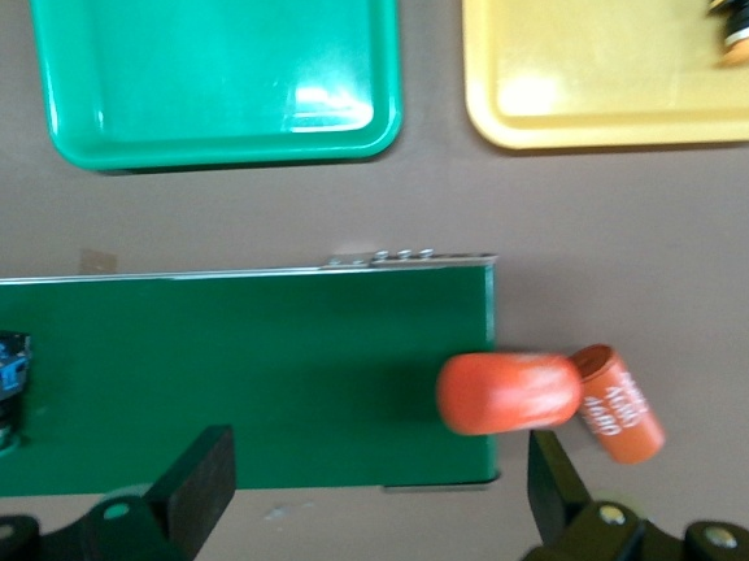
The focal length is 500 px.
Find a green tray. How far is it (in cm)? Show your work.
Position in the image: (186, 55)
Edges: (41, 58), (396, 43)
Size in pixels = √((396 - 41)² + (58 - 43)²) = 355 px
Physical size ≈ 25.1 cm
Depth = focal length × physical size / size in pixels = 500 × 25.1 / 355 = 35.4 cm
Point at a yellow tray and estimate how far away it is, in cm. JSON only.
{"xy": [592, 42], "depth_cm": 36.6}
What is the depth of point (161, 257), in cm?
39.4
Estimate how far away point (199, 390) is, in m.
0.334
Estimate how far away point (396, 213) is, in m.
0.387
